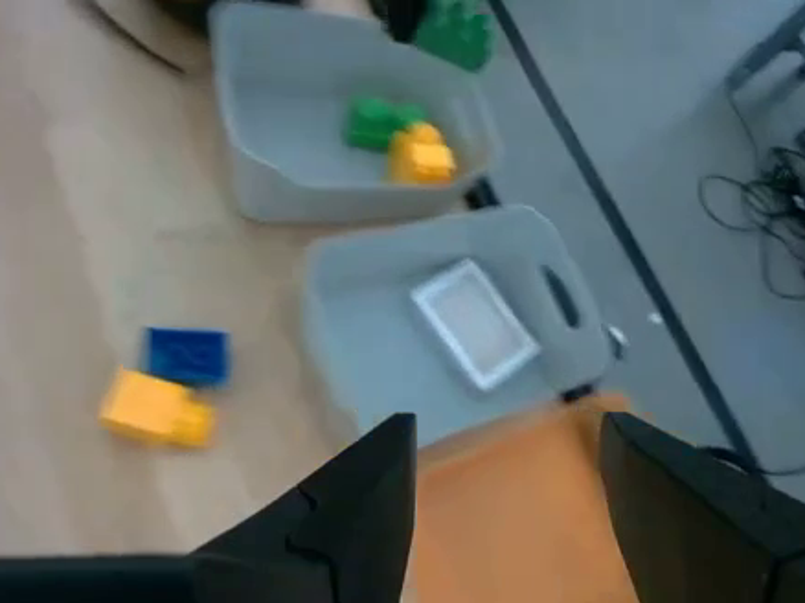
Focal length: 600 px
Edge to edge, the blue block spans 3.4cm.
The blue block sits 36.5cm from the camera.
